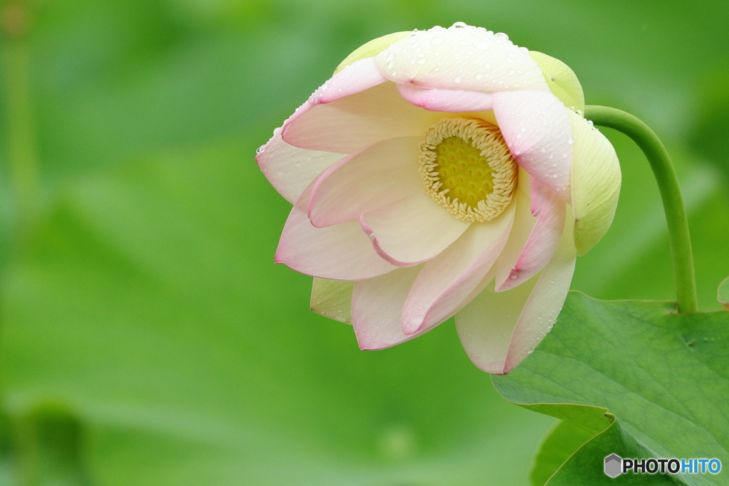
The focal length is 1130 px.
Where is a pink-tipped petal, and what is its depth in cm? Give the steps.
Pixel: (460, 60)
Opposite edges: (377, 55), (541, 69)
Size in pixels = sqrt((541 - 377)**2 + (69 - 55)**2) = 165 px
Physical size ~ 7.3 cm
Distance = focal length * physical size / size in pixels = 1130 * 7.3 / 165 = 50.0 cm
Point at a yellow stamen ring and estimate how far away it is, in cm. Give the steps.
Pixel: (468, 168)
Opposite edges: (438, 121), (497, 215)
Size in pixels = sqrt((497 - 438)**2 + (215 - 121)**2) = 111 px
Physical size ~ 5.5 cm
Distance = focal length * physical size / size in pixels = 1130 * 5.5 / 111 = 56.0 cm
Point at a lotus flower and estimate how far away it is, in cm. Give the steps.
Pixel: (443, 191)
Opposite edges: (265, 174), (615, 203)
Size in pixels = sqrt((615 - 265)**2 + (203 - 174)**2) = 351 px
Physical size ~ 16.9 cm
Distance = focal length * physical size / size in pixels = 1130 * 16.9 / 351 = 54.4 cm
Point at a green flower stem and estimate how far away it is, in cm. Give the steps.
Pixel: (666, 196)
Opposite edges: (621, 110), (697, 309)
Size in pixels = sqrt((697 - 621)**2 + (309 - 110)**2) = 213 px
Physical size ~ 10.2 cm
Distance = focal length * physical size / size in pixels = 1130 * 10.2 / 213 = 54.1 cm
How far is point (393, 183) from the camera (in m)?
0.574
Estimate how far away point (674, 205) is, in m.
0.543
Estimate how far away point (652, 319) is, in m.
0.594
